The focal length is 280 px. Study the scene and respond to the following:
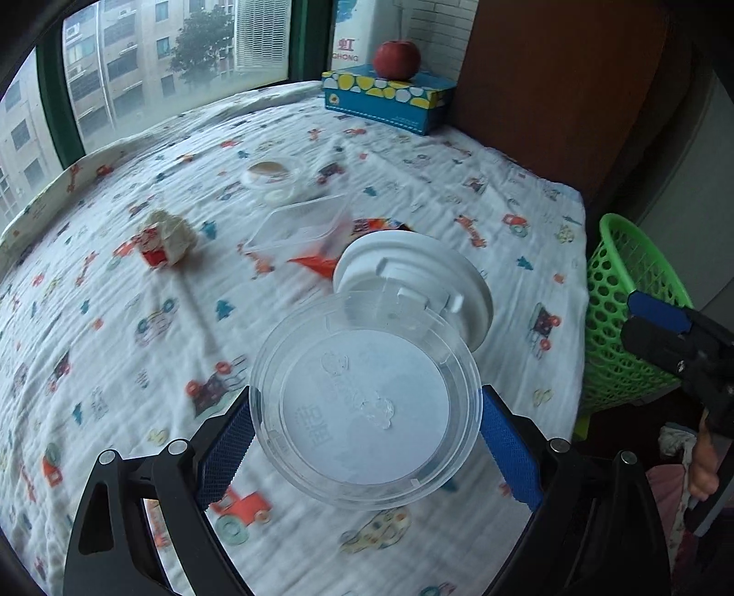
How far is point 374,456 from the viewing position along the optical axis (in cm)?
10.4

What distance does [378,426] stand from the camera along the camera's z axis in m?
0.111

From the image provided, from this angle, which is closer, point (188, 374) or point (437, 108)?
point (188, 374)

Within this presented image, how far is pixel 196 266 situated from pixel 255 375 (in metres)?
0.160

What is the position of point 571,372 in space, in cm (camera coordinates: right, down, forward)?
(16.8, 5.0, 18.4)

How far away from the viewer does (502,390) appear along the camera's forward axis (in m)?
0.179

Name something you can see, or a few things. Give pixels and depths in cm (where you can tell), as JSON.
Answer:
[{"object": "clear round lid", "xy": [365, 408]}, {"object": "clear rectangular tub", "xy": [298, 227]}, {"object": "green basket", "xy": [629, 316]}, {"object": "white lid", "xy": [413, 279], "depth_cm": 12.8}, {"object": "counter", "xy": [115, 321]}, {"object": "red snack wrapper", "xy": [317, 265], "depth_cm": 19.3}]

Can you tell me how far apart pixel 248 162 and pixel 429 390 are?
36.0 centimetres

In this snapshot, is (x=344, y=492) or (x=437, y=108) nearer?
(x=344, y=492)

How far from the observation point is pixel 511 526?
0.408ft

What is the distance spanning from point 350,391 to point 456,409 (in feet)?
0.153

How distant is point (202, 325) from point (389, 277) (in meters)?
0.149

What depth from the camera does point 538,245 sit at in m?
0.270

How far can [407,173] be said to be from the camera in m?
0.323

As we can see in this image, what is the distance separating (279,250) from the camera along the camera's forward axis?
23.5 cm

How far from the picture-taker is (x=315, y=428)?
110mm

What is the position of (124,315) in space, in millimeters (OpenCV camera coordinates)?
(-215, 3, 183)

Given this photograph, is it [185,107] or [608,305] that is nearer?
[608,305]
